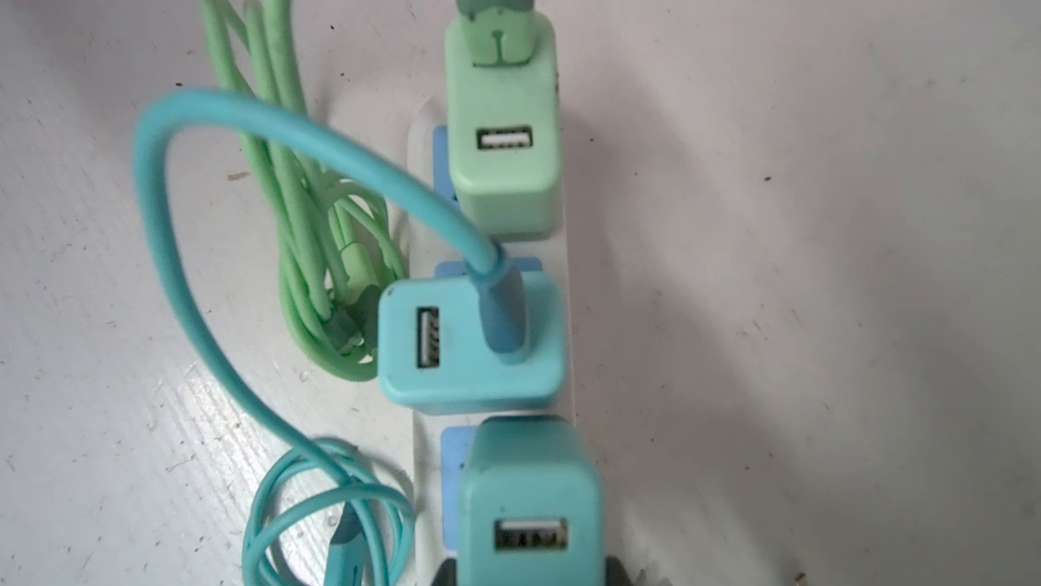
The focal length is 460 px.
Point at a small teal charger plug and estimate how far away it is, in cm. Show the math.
Position in the image: (531, 562)
Edge pixels: (457, 562), (604, 562)
Size in pixels = 604 − 457 = 147 px
Physical size ≈ 2.5 cm
Depth = focal length × physical size ÷ size in pixels = 460 × 2.5 ÷ 147 = 7.8 cm
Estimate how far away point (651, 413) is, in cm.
17.0
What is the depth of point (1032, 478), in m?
0.171
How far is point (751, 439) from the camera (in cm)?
17.0
